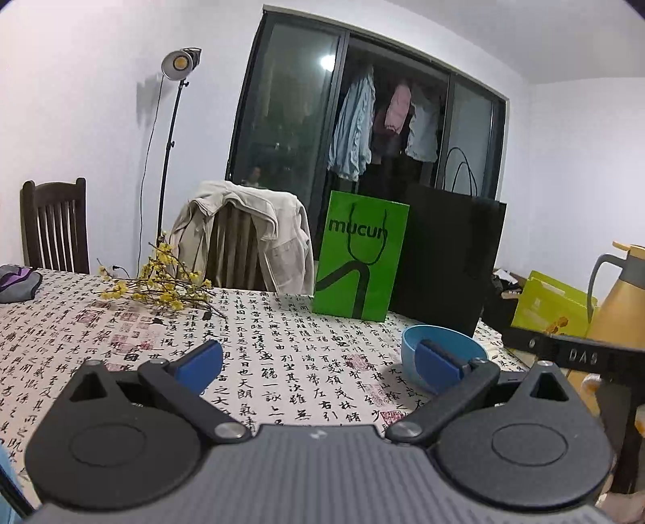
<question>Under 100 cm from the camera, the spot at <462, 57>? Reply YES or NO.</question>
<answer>NO.</answer>
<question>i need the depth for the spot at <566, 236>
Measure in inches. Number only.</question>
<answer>81.0</answer>
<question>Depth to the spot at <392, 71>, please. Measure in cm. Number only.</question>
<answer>243.9</answer>
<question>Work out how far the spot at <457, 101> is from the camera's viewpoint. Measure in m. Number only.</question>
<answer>2.277</answer>
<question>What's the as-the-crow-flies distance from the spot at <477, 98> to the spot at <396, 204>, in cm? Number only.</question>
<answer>262.3</answer>
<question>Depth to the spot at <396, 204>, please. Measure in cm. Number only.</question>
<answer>63.9</answer>
